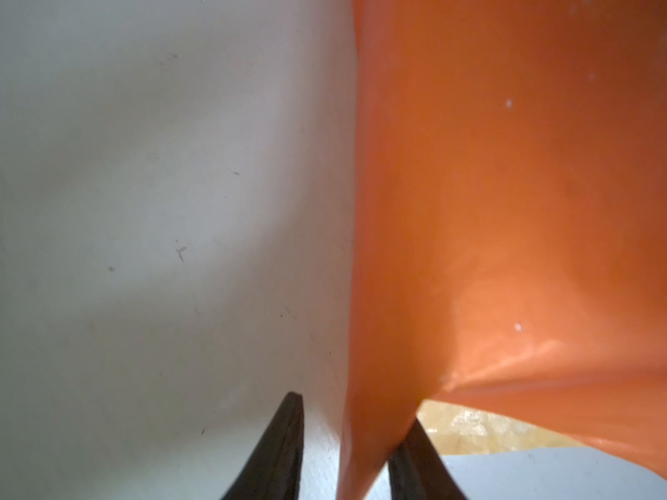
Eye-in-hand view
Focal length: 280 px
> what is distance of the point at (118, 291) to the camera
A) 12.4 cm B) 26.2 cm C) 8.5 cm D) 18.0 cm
A
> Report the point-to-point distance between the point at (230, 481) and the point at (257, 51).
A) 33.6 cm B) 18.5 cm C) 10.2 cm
B
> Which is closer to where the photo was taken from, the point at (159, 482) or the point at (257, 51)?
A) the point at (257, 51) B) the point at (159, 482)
B
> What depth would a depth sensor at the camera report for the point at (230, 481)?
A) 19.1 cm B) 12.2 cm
B
